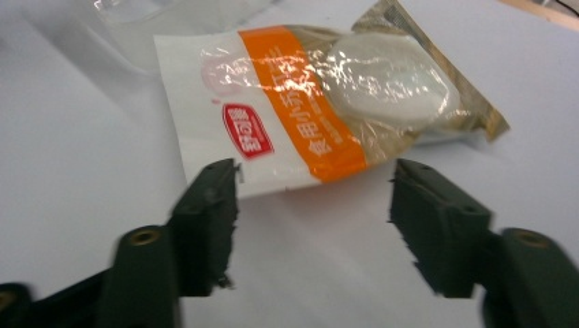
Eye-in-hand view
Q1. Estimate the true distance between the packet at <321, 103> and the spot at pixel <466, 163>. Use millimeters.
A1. 104 millimeters or so.

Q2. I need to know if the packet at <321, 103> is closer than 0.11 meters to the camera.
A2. no

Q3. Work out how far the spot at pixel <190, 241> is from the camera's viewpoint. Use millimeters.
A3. The depth is 69 millimeters.

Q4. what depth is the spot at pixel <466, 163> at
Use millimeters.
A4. Approximately 195 millimeters.

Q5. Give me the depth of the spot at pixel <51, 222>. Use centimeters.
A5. Close to 18.4 centimeters.

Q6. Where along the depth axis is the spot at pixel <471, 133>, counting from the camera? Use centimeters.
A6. That's 20.7 centimeters.

